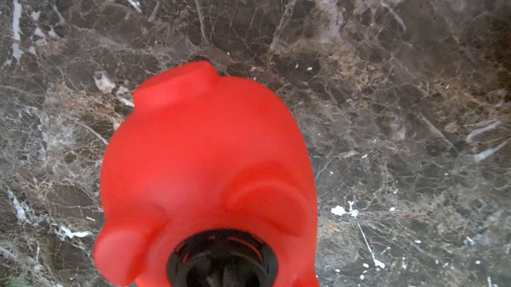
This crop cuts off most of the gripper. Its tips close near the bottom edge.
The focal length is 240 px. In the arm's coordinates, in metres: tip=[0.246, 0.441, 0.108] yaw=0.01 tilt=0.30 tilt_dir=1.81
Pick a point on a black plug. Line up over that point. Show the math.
Black plug: at (269, 261)
Spot straight below the gripper: (233, 189)
Error right in the picture ~ 0.017 m
Error up in the picture ~ 0.010 m (measured in the arm's xy plane; from this camera angle, the point appears below the landing spot)
Picture right, in the arm's axes = (cos(yaw), sin(yaw)) = (cos(0.01), sin(0.01)) = (1.000, 0.010)
Picture up, in the arm's axes = (-sin(yaw), cos(yaw)) = (-0.010, 1.000)
Move = error right * picture right + error up * picture up = 0.017 * (1.000, 0.010) + 0.010 * (-0.010, 1.000) = (0.017, 0.010) m
New position = tip + move = (0.246, 0.441) + (0.017, 0.010) = (0.263, 0.451) m
Distance to move = sqrt(0.017**2 + 0.010**2) = 0.01972 m
Lined up to begin with (within 0.02 m)? 0.01972 < 0.02, so yes
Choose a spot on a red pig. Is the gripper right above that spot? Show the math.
Red pig: at (208, 167)
Spot straight below the gripper: (233, 189)
Error right in the picture ~ -0.006 m
Error up in the picture ~ 0.045 m
Picture right, in the arm's axes = (cos(yaw), sin(yaw)) = (cos(0.01), sin(0.01)) = (1.000, 0.010)
Picture up, in the arm's axes = (-sin(yaw), cos(yaw)) = (-0.010, 1.000)
Move = error right * picture right + error up * picture up = -0.006 * (1.000, 0.010) + 0.045 * (-0.010, 1.000) = (-0.006, 0.045) m
New position = tip + move = (0.246, 0.441) + (-0.006, 0.045) = (0.240, 0.486) m
Distance to move = sqrt((-0.006)**2 + 0.045**2) = 0.045 m
Lined up (within 0.02 m)? 0.045 >= 0.02, so no
